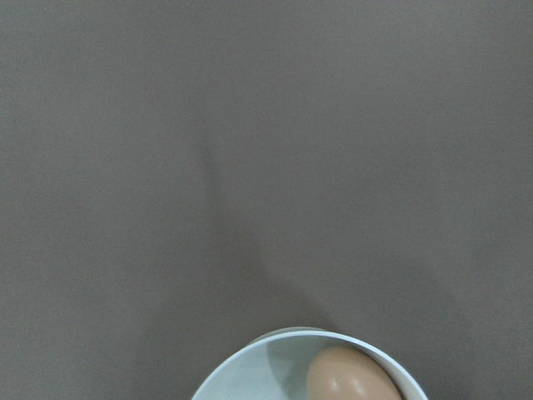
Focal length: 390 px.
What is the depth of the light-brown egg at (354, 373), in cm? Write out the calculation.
Physical size ≈ 3.9 cm
Opposite edges: (307, 373), (386, 373)
Size in the image = 386 - 307 = 79 px
Depth = focal length * physical size / size in the image = 390 * 3.9 / 79 = 19.3 cm
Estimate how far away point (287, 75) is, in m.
0.223
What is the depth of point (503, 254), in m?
0.221
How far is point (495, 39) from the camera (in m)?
0.224
